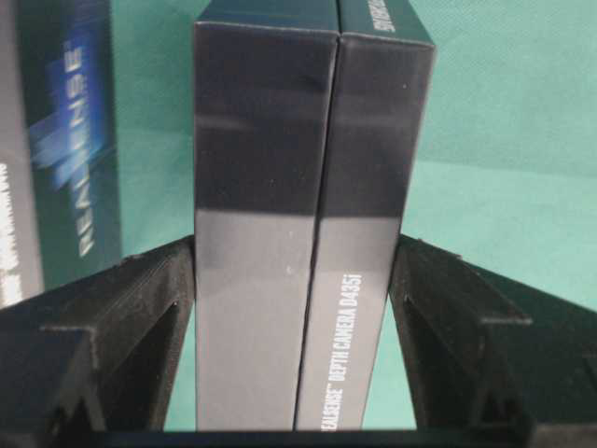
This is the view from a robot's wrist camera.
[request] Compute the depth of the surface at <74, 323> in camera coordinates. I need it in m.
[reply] 0.096 meters
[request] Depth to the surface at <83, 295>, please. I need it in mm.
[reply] 108 millimeters
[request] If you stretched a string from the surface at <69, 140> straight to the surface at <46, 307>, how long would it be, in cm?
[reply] 14.3 centimeters
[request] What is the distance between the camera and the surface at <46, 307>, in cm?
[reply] 10.2 centimeters
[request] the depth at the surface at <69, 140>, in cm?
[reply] 23.0 centimeters
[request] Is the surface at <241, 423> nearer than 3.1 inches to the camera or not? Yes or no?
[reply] no
